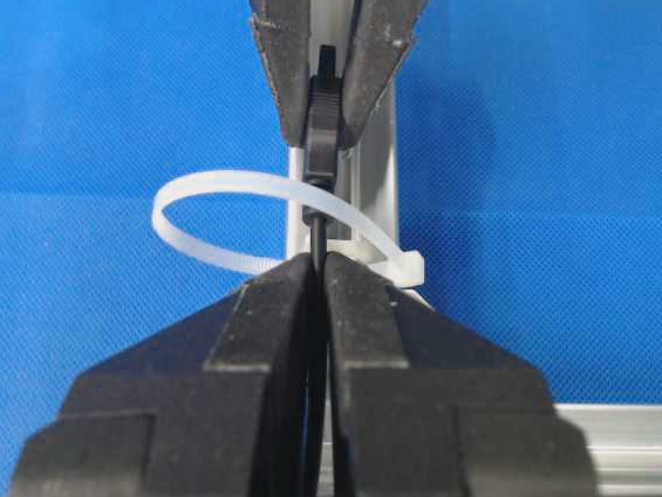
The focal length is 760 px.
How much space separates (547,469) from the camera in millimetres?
67

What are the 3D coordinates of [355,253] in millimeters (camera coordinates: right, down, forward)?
(6, 1, 193)

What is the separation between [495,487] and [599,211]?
18.2 cm

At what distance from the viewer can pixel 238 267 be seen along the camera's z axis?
0.595 feet

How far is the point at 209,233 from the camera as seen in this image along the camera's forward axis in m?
0.23

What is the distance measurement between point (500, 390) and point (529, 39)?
0.20 m

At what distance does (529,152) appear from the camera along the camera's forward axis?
23.9 centimetres

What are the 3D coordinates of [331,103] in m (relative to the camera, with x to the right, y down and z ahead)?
(0.000, -0.030, 0.156)

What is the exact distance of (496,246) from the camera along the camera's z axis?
22.6 centimetres

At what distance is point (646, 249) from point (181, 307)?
0.451 feet

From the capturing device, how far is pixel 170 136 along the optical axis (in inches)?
9.45

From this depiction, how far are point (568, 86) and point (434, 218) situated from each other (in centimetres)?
6.8

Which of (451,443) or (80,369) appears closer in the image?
(451,443)

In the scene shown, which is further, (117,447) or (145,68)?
(145,68)

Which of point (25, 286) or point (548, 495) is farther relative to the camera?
point (25, 286)

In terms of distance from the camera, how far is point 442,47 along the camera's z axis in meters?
0.26

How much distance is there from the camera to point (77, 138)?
23.9cm
